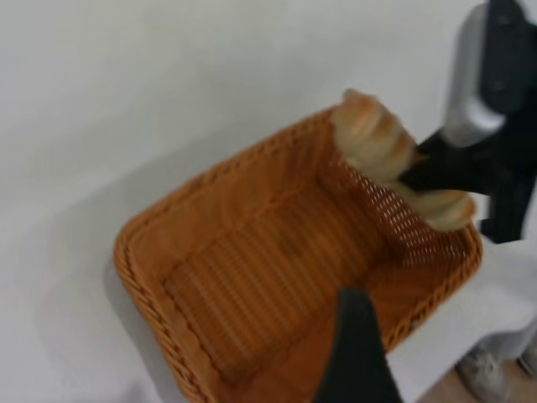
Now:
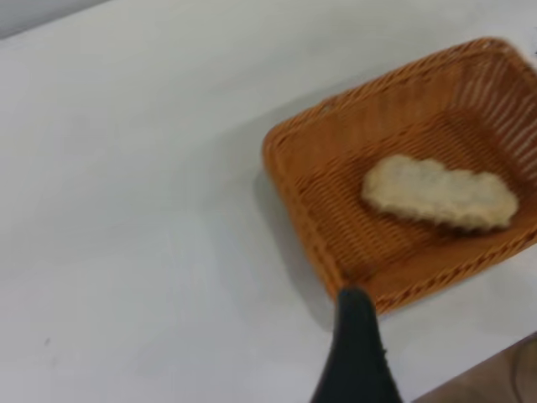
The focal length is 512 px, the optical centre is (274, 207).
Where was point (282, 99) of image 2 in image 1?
[131, 163]
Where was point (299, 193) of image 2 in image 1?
[161, 286]
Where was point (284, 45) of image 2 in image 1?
[127, 95]
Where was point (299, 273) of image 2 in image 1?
[170, 382]
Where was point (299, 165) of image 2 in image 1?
[161, 254]
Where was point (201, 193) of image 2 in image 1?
[34, 296]
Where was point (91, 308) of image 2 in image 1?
out of view
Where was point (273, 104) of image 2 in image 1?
[120, 170]
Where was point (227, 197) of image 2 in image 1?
[71, 297]
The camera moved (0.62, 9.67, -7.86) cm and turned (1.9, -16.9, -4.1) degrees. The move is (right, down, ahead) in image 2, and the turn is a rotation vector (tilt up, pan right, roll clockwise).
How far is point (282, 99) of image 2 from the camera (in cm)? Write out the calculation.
Same point in image 1: (131, 163)
Lens distortion: small
Without the rotation = (131, 163) rotated by (-1.9, 16.9, 4.1) degrees = (288, 177)
Disparity in y = 177 - 99 = 78 px
Pixels from centre = 177 - 207 = -30 px
Depth = (focal length * move down - pixels from centre * move ahead) / disparity = (512 * 9.67 - (-30) * (-7.86)) / 78 = (4951.04 - 235.8) / 78 = 4715.24 / 78 = 60.5 cm
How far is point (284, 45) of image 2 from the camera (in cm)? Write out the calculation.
Same point in image 1: (127, 95)
Lens distortion: small
Without the rotation = (127, 95) rotated by (-1.9, 16.9, 4.1) degrees = (290, 112)
Disparity in y = 112 - 45 = 67 px
Pixels from centre = 112 - 207 = -95 px
Depth = (focal length * move down - pixels from centre * move ahead) / disparity = (512 * 9.67 - (-95) * (-7.86)) / 67 = (4951.04 - 746.7) / 67 = 4204.34 / 67 = 62.8 cm
